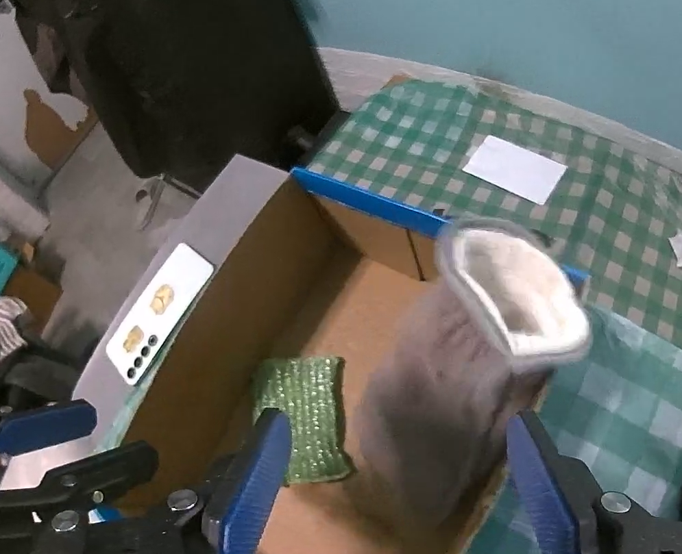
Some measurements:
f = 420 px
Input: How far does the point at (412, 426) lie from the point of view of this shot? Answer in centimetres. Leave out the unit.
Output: 24.8
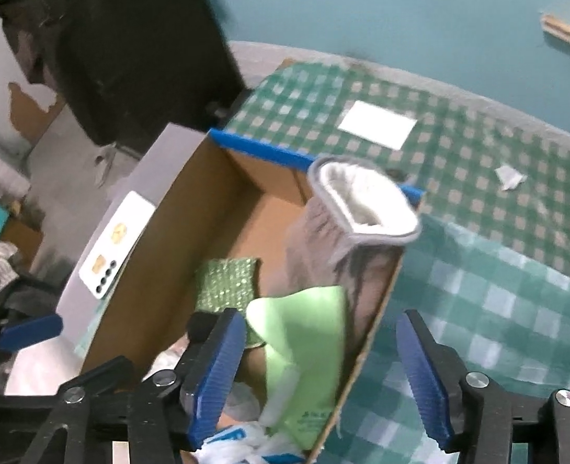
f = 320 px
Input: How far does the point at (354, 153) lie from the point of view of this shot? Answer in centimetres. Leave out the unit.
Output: 81.4
